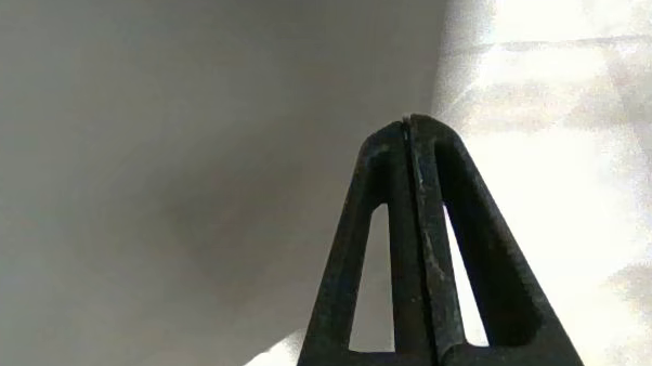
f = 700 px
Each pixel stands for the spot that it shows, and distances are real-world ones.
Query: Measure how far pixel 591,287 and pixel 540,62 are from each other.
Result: The distance of pixel 591,287 from pixel 540,62 is about 383 millimeters.
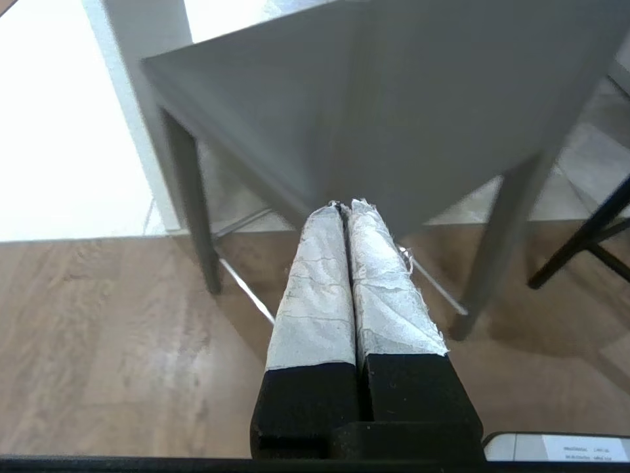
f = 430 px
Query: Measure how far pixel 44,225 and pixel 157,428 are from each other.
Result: The distance of pixel 44,225 from pixel 157,428 is about 691 millimeters.
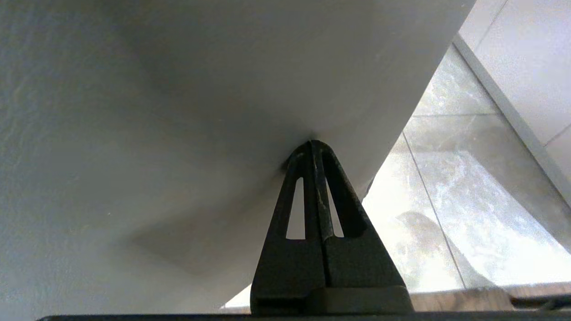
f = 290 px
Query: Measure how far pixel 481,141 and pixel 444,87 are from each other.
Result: The distance of pixel 481,141 from pixel 444,87 is about 289 millimeters.
